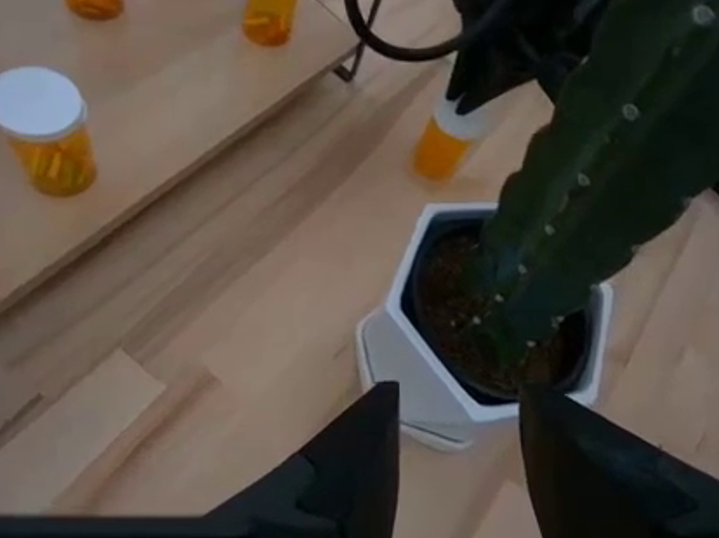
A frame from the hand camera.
direction to move the bottle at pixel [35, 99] to reach the cactus, left or right: right
the cactus is the destination; in depth from the camera, the bottle goes closer
